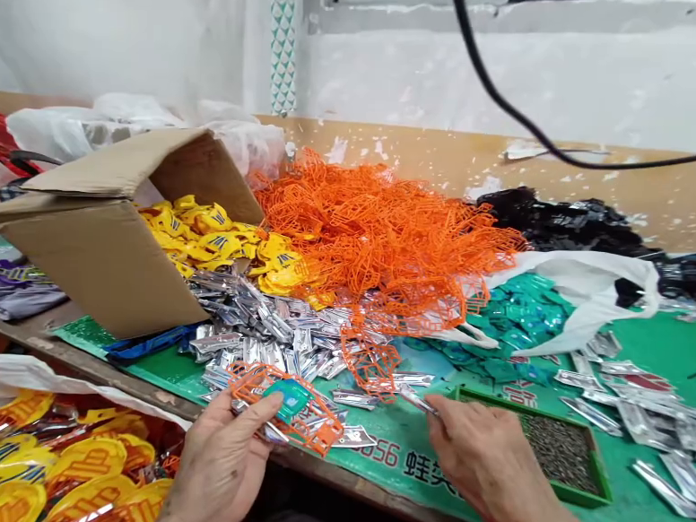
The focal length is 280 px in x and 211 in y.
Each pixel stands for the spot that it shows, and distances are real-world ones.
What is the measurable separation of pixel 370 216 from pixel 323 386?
0.443 metres

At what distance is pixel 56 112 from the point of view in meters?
0.594

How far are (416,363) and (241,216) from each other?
492mm

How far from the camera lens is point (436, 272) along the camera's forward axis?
0.471 meters

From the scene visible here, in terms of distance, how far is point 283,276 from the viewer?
1.617 feet

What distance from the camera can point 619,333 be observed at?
20.15 inches

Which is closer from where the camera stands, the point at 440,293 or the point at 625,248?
the point at 440,293

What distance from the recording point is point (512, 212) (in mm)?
729

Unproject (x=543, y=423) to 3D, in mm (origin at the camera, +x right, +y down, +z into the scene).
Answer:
(220, 243, 313)

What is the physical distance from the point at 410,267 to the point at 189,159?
46.5cm

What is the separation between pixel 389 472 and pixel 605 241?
27.16 inches

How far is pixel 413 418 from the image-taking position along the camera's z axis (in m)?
0.312

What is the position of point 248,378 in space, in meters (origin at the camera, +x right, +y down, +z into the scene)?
(-0.097, 0.152, 0.259)

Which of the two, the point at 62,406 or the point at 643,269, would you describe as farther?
the point at 643,269

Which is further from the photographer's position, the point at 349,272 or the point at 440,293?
the point at 349,272

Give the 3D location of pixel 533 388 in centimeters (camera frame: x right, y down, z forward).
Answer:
(24.8, 22.9, 37.8)

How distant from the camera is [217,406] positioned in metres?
0.231

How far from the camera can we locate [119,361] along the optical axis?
1.058 ft

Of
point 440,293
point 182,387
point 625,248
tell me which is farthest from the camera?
point 625,248

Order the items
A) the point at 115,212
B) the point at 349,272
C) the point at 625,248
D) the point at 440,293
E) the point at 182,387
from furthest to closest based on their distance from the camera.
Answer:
the point at 625,248 → the point at 349,272 → the point at 440,293 → the point at 182,387 → the point at 115,212

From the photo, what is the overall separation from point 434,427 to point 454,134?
862mm

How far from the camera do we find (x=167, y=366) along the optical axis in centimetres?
33.9

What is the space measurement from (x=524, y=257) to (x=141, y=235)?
1.950 ft
